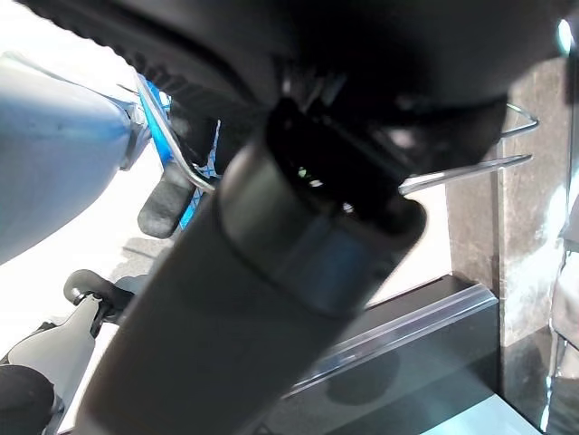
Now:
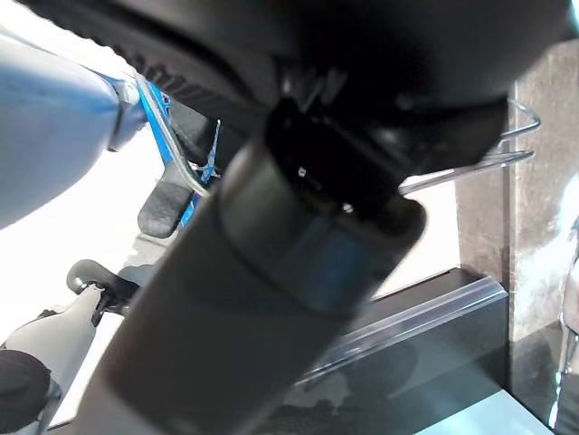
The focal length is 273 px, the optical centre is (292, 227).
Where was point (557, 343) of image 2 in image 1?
[547, 347]
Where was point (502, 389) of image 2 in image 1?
[494, 393]
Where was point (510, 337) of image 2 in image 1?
[501, 342]
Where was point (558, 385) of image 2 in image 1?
[549, 389]
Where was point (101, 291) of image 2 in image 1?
[99, 301]
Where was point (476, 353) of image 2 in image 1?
[468, 359]
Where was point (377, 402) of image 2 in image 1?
[373, 409]
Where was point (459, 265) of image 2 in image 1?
[451, 273]
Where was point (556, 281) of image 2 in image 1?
[544, 287]
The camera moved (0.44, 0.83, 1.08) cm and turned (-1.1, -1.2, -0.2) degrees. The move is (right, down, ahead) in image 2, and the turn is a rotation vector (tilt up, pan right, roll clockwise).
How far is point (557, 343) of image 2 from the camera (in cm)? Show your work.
Match in image 1: (547, 347)
Lens distortion: small
Corrected for the turn = (547, 347) rotated by (1.1, 1.2, 0.2) degrees = (555, 344)
Shift in x = 555 - 557 = -2 px, too small to triangulate
Depth: about 65.4 cm
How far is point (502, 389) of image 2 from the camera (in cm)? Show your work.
Match in image 1: (494, 393)
Lens distortion: small
Corrected for the turn = (494, 393) rotated by (1.1, 1.2, 0.2) degrees = (500, 389)
Shift in x = 500 - 502 = -2 px, too small to triangulate
Depth: about 66.3 cm
